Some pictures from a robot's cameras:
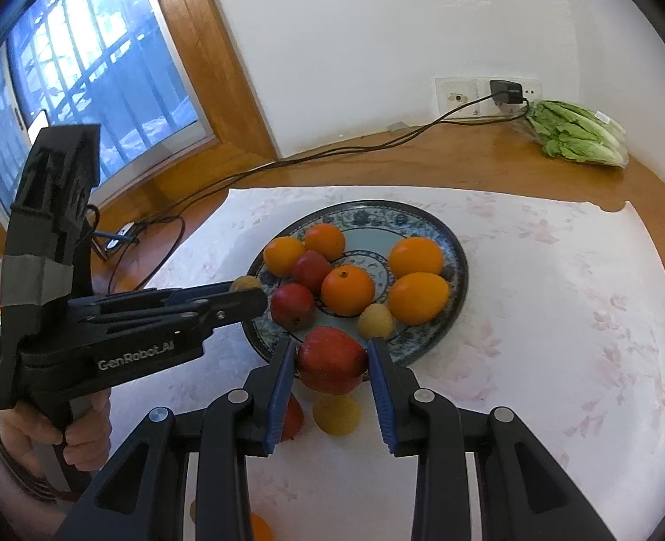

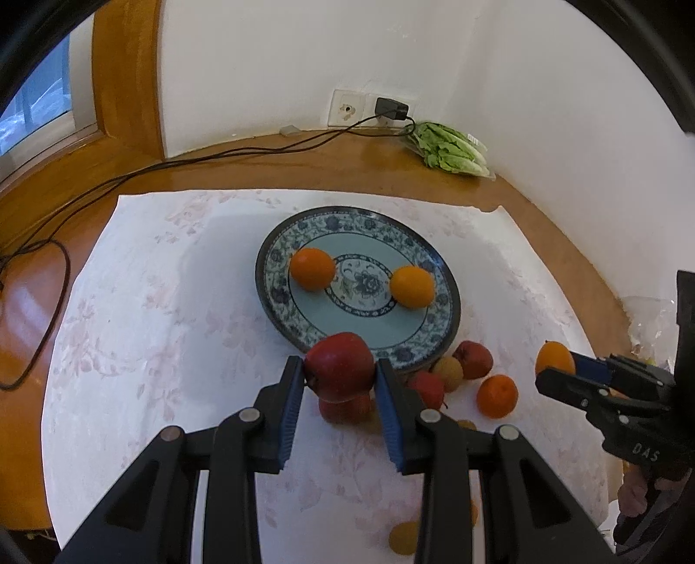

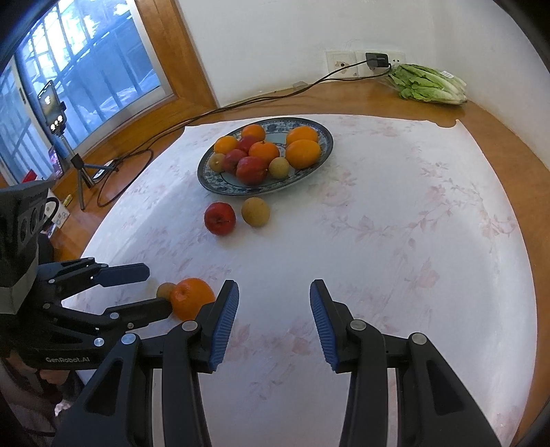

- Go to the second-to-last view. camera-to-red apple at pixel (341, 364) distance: 10.9 centimeters
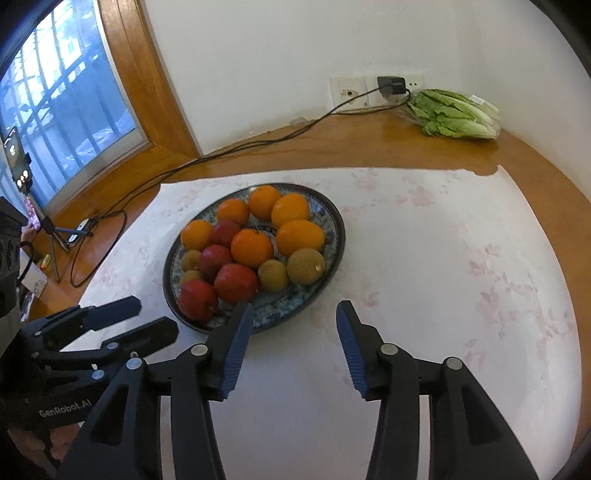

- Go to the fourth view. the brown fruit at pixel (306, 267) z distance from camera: 15.6 centimeters
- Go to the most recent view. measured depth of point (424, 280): 15.6 centimeters
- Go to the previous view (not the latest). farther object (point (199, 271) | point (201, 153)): point (201, 153)
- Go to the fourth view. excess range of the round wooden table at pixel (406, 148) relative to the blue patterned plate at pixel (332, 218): 11.0 centimeters
